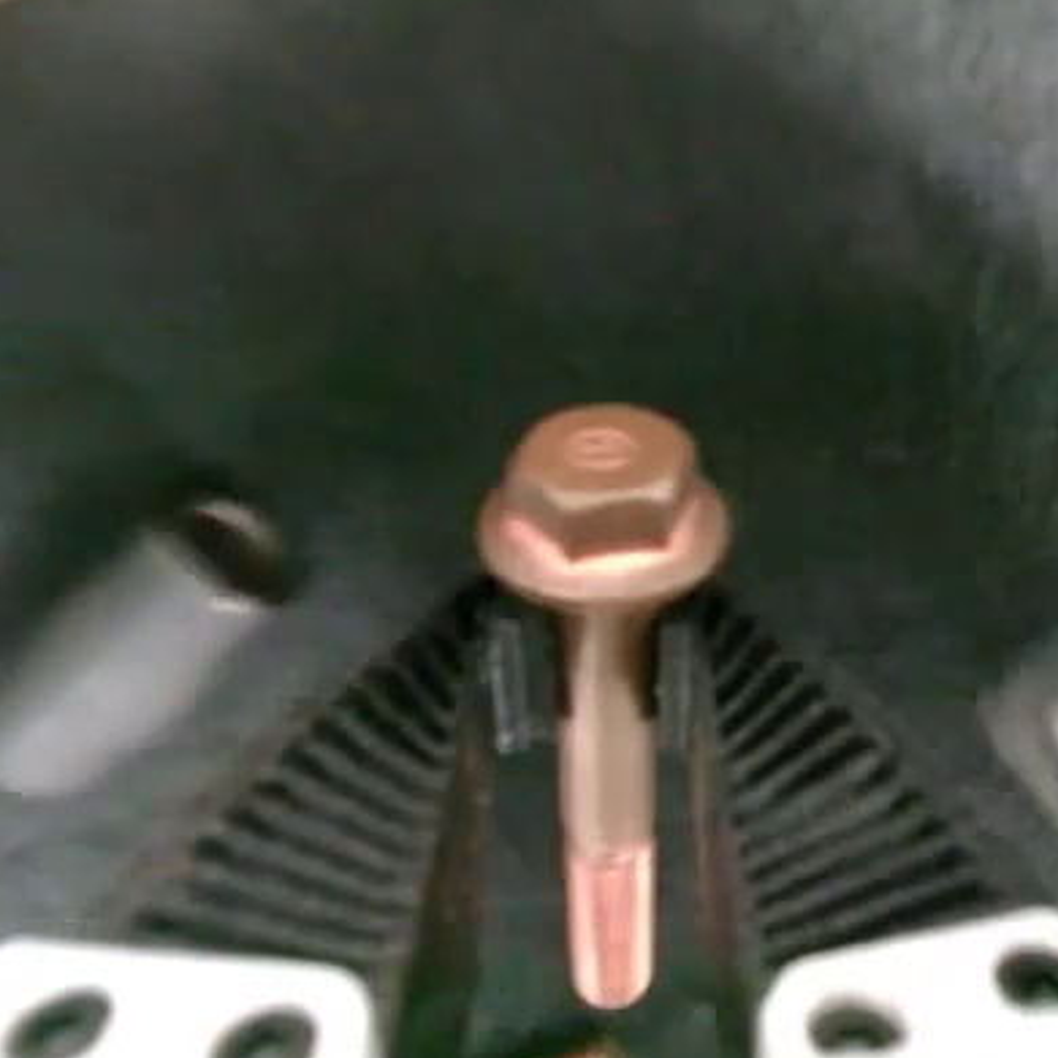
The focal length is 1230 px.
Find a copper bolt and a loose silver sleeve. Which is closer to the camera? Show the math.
Copper bolt: pixel (600, 511), depth ≈ 10.9 cm
Loose silver sleeve: pixel (134, 644), depth ≈ 14.1 cm
Depths: 10.9 < 14.1
Closer: copper bolt
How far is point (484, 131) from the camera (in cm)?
12.2
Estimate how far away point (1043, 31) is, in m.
0.12
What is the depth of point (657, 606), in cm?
11.5
